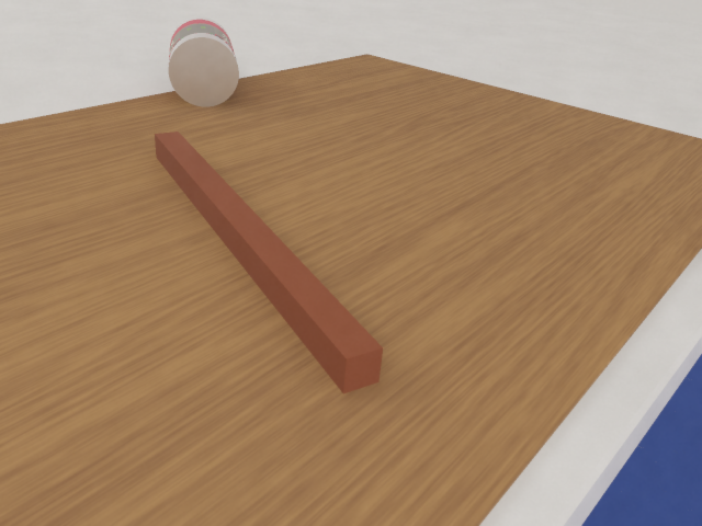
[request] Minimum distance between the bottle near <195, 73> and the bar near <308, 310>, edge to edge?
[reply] roughly 95 mm
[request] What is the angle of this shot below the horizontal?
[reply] roughly 30 deg
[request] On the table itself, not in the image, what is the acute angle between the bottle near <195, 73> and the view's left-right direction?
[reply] roughly 77 deg
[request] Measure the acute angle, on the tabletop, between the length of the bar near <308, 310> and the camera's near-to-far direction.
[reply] roughly 32 deg
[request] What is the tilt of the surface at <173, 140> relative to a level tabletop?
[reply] roughly 0 deg
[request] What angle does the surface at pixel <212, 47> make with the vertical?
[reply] roughly 0 deg
